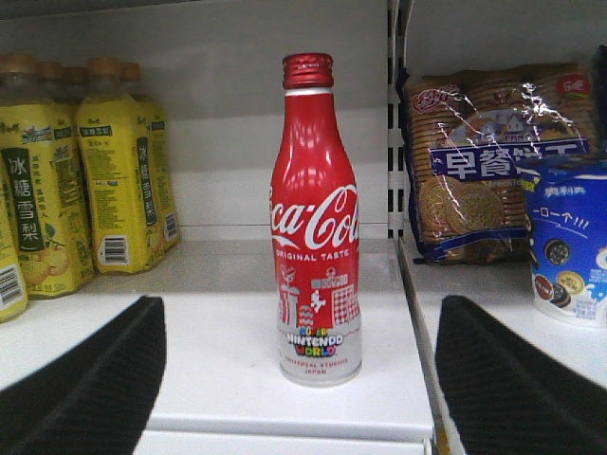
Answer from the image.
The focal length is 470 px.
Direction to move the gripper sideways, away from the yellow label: right.
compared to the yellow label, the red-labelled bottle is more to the right in this shot.
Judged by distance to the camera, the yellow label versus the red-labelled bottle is farther.
